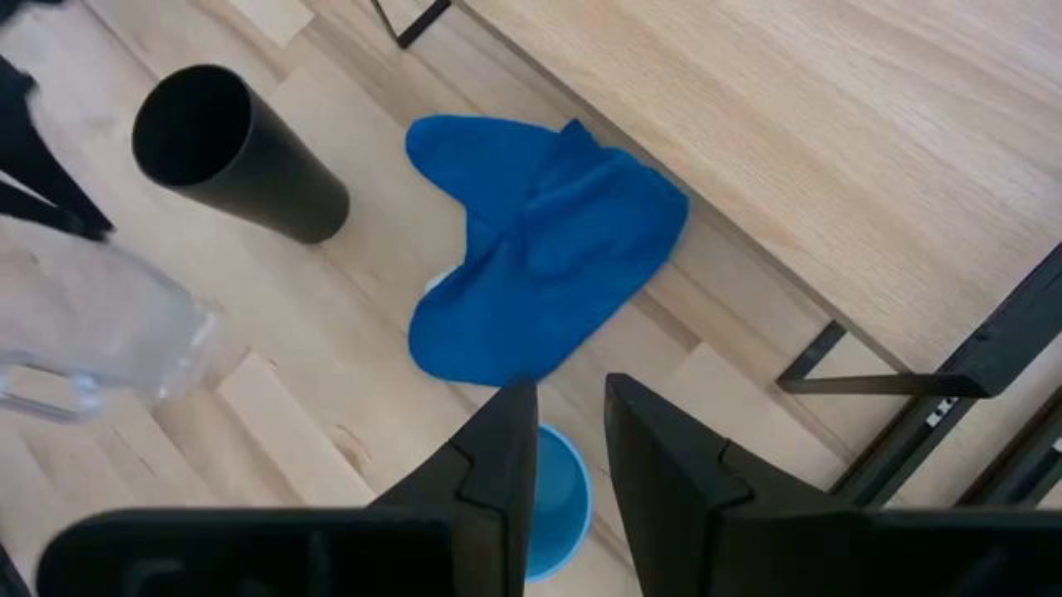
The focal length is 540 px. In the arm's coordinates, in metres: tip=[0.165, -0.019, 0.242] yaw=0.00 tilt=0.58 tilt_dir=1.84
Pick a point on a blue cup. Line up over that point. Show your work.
Blue cup: at (569, 481)
Spot straight below the gripper: (610, 407)
Offset right in the picture ≈ -0.026 m
Offset up in the picture ≈ -0.047 m
Picture right, in the arm's axes = (cos(yaw), sin(yaw)) = (cos(0.00), sin(0.00)) = (1.000, 0.000)
Picture up, in the arm's axes = (-sin(yaw), cos(yaw)) = (0.000, 1.000)
Move = offset right * picture right + offset up * picture up = -0.026 * (1.000, 0.000) + (-0.047) * (0.000, 1.000) = (-0.026, -0.047) m
New position = tip + move = (0.165, -0.019) + (-0.026, -0.047) = (0.139, -0.066) m
Distance to move = sqrt((-0.026)^2 + (-0.047)^2) = 0.054 m
Lined up before moving (within 0.02 m)? 0.054 >= 0.02, so no
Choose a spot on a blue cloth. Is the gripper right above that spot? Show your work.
Blue cloth: at (576, 214)
Spot straight below the gripper: (610, 407)
Offset right in the picture ≈ -0.019 m
Offset up in the picture ≈ 0.129 m
Picture right, in the arm's axes = (cos(yaw), sin(yaw)) = (cos(0.00), sin(0.00)) = (1.000, 0.000)
Picture up, in the arm's axes = (-sin(yaw), cos(yaw)) = (0.000, 1.000)
Move = offset right * picture right + offset up * picture up = -0.019 * (1.000, 0.000) + 0.129 * (0.000, 1.000) = (-0.019, 0.129) m
New position = tip + move = (0.165, -0.019) + (-0.019, 0.129) = (0.146, 0.110) m
Distance to move = sqrt((-0.019)^2 + 0.129^2) = 0.130 m
Lined up (within 0.02 m)? 0.130 >= 0.02, so no
